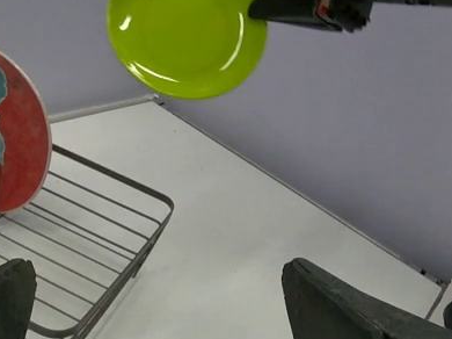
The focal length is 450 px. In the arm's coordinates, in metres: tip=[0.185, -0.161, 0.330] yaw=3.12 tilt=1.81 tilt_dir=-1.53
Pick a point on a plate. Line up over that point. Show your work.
Plate: at (181, 30)
Going straight down, the gripper lands: below the picture
Error right in the picture ≈ 0.014 m
Error up in the picture ≈ 0.343 m
Picture right, in the arm's axes = (cos(yaw), sin(yaw)) = (cos(3.12), sin(3.12)) = (-1.000, 0.022)
Picture up, in the arm's axes = (-sin(yaw), cos(yaw)) = (-0.022, -1.000)
Move = error right × picture right + error up × picture up = 0.014 × (-1.000, 0.022) + 0.343 × (-0.022, -1.000) = (-0.022, -0.343) m
New position = tip + move = (0.185, -0.161) + (-0.022, -0.343) = (0.163, -0.504) m
Length of the move = √((-0.022)² + (-0.343)²) = 0.344 m
Lined up to begin with (within 0.02 m)? 0.344 ≥ 0.02, so no
